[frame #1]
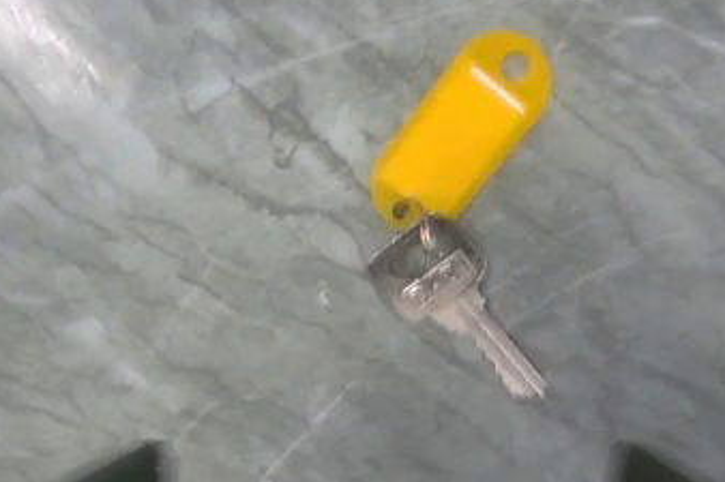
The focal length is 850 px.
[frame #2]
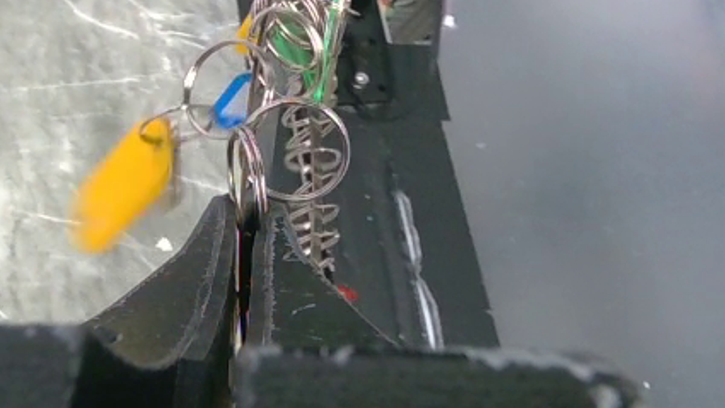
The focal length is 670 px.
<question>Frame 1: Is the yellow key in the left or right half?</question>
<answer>Right</answer>
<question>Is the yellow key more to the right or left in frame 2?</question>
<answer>Left</answer>
